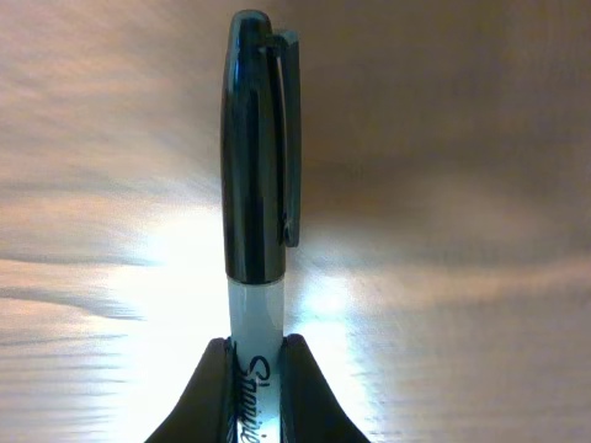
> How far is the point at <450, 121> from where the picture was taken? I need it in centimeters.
12.0
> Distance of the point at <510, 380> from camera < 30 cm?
Yes.
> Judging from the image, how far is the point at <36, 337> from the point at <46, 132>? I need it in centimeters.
7.7
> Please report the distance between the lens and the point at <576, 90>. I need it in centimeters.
11.7
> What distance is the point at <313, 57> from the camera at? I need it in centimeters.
11.6
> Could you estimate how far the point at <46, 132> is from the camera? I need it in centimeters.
12.3
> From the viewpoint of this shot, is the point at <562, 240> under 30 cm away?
Yes.
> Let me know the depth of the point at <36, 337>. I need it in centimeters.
14.1
